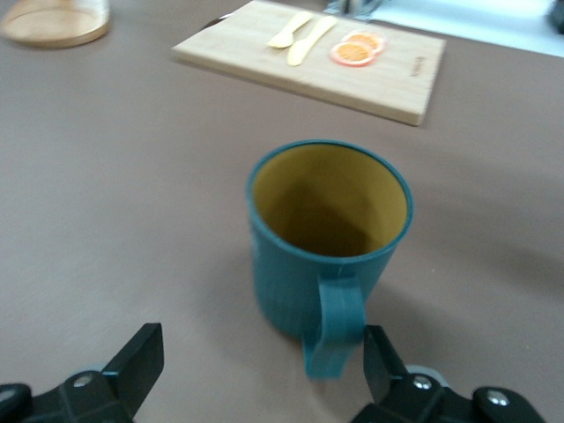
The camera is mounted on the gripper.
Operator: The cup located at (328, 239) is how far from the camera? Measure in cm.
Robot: 23.3
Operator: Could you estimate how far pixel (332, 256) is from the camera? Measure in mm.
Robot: 240
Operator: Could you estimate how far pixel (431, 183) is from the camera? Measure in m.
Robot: 0.320
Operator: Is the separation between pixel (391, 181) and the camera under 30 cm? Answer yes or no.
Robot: Yes.
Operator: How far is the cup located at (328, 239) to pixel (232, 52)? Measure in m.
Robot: 0.329
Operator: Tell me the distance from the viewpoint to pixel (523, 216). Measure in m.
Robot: 0.300
